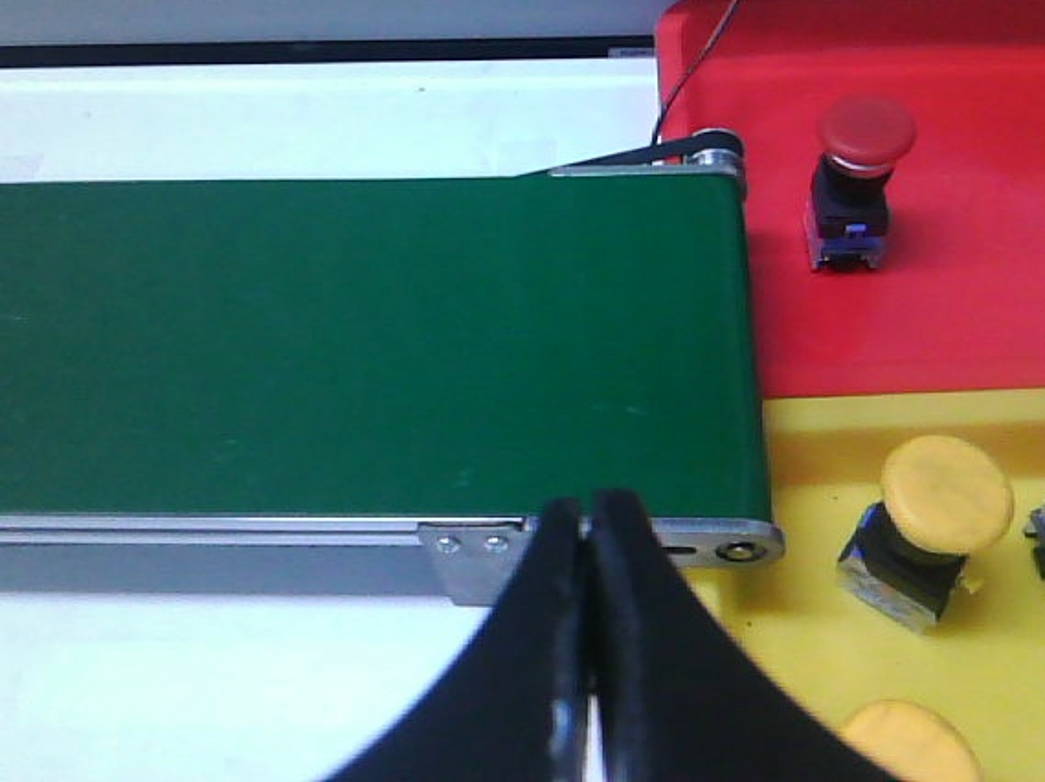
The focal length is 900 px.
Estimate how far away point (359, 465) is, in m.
0.295
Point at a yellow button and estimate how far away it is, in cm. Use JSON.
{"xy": [904, 737], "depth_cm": 23.1}
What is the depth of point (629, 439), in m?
0.295
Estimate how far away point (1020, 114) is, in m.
0.466
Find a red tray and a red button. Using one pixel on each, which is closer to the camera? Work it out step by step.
Red tray: at (1025, 276), depth ≈ 40.3 cm
Red button: at (867, 131), depth ≈ 35.8 cm
Comparison: 35.8 < 40.3
Closer to the camera: red button
